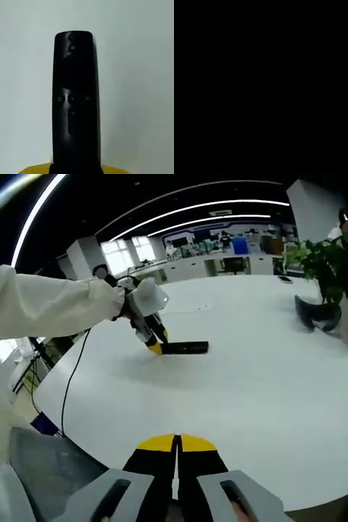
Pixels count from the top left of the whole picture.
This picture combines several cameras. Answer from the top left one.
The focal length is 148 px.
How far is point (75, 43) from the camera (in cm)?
12.8
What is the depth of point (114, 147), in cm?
13.2
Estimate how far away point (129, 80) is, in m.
0.144
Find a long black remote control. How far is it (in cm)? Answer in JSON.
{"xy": [75, 114], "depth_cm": 11.5}
